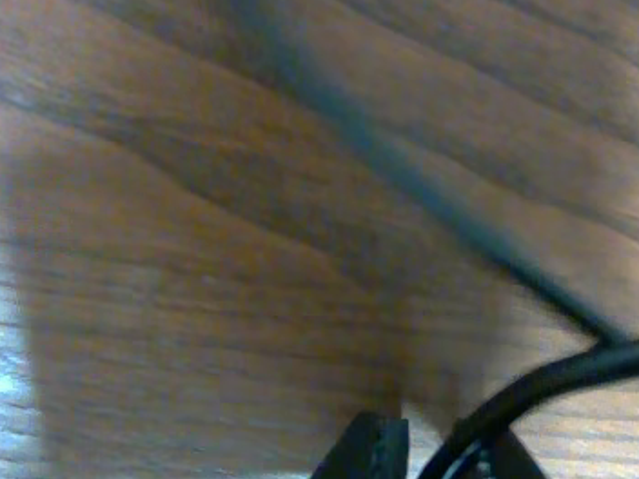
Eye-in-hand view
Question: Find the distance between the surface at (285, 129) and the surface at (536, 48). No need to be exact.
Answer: about 4 centimetres

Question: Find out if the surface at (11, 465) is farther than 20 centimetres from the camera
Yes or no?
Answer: no

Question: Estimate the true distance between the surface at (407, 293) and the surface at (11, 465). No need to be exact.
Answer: about 6 centimetres

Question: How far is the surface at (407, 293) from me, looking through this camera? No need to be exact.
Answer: about 9 centimetres

